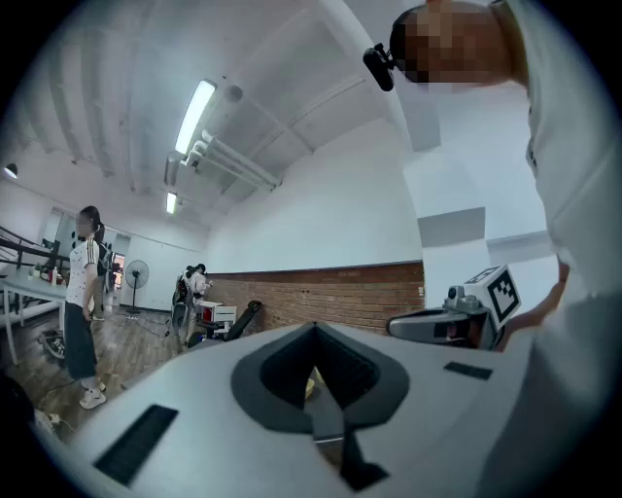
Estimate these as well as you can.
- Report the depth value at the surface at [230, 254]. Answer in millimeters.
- 2826 millimeters
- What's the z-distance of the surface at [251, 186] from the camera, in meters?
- 2.712 meters
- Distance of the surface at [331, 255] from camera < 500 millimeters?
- no
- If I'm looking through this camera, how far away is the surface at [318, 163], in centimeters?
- 173.4 centimeters
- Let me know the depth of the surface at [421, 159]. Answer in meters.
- 0.752 meters
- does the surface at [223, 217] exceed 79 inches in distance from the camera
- yes
